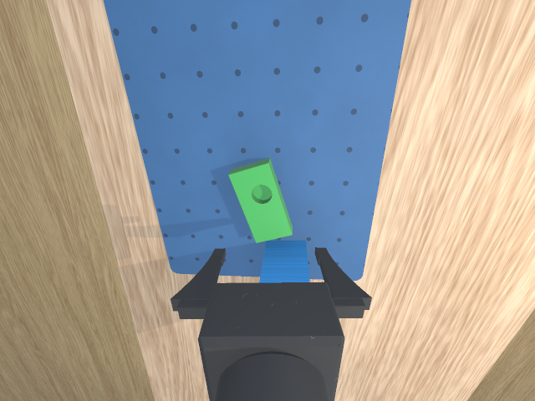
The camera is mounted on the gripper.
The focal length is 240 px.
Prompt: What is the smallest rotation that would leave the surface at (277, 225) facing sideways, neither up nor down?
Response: 90 degrees

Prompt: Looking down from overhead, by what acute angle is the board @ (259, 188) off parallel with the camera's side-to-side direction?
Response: 72 degrees

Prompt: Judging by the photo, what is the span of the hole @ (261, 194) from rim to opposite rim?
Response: 2.0 centimeters

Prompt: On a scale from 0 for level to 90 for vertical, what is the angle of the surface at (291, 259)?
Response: 90 degrees

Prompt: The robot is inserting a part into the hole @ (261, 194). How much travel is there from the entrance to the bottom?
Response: 0.9 centimeters

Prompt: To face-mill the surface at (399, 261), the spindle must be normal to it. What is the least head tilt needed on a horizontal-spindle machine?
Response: 90 degrees

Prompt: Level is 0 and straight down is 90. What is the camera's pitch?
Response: 64 degrees

